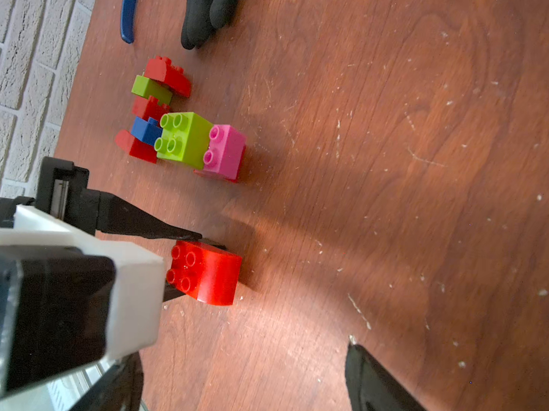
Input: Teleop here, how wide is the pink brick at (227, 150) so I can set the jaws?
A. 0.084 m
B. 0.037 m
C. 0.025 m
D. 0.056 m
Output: C.
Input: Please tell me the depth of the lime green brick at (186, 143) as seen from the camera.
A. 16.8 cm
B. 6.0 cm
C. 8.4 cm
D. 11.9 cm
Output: A.
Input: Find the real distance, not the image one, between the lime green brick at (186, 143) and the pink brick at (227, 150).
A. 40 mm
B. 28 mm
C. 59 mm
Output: B.
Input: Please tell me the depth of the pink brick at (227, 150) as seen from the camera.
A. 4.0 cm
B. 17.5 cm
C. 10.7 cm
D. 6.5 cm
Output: B.
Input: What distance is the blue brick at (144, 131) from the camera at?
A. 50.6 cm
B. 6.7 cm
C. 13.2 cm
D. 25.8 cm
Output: D.
